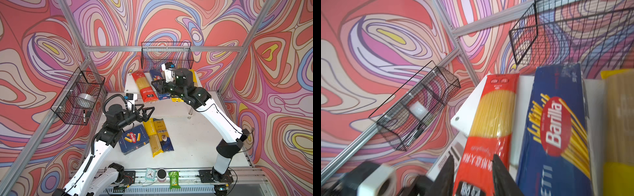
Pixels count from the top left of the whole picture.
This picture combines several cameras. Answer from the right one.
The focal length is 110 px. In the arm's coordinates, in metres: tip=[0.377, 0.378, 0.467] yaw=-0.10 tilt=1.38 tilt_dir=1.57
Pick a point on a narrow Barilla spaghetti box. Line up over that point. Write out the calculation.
Narrow Barilla spaghetti box: at (558, 135)
Going straight down, the gripper lands at: (495, 184)
Error right in the picture ~ 0.089 m
Error up in the picture ~ 0.035 m
Picture right, in the arm's axes = (cos(yaw), sin(yaw)) = (cos(-0.10), sin(-0.10)) = (0.995, -0.100)
Picture up, in the arm's axes = (-sin(yaw), cos(yaw)) = (0.100, 0.995)
Move = error right * picture right + error up * picture up = 0.089 * (0.995, -0.100) + 0.035 * (0.100, 0.995) = (0.092, 0.026) m
New position = tip + move = (0.377, 0.378) + (0.092, 0.026) = (0.469, 0.404) m
Distance to move = sqrt(0.092**2 + 0.026**2) = 0.096 m
Lined up before the move (within 0.02 m)? 0.096 >= 0.02, so no
